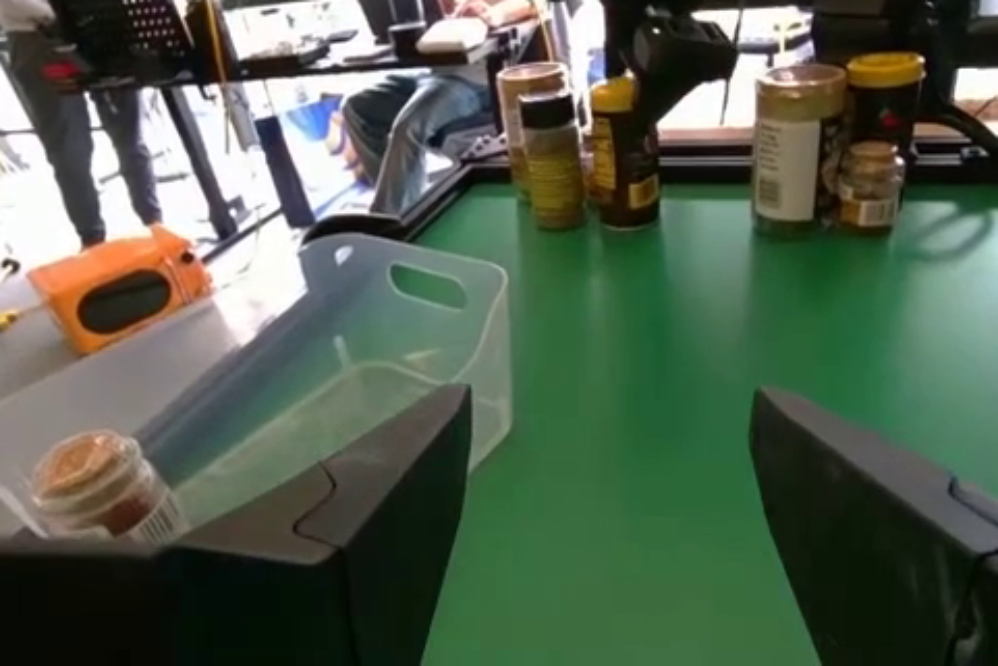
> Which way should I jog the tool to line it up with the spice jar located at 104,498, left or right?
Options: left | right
left
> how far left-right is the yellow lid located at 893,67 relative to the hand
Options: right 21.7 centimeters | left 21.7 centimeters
right 21.7 centimeters
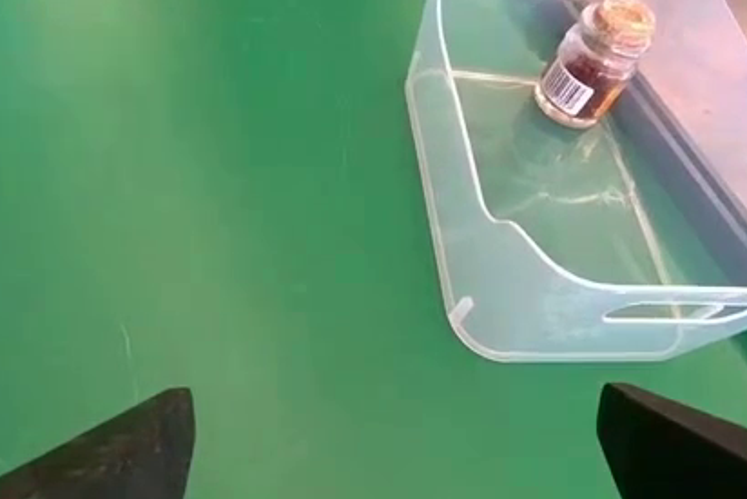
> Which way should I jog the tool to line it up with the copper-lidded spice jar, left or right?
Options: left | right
right
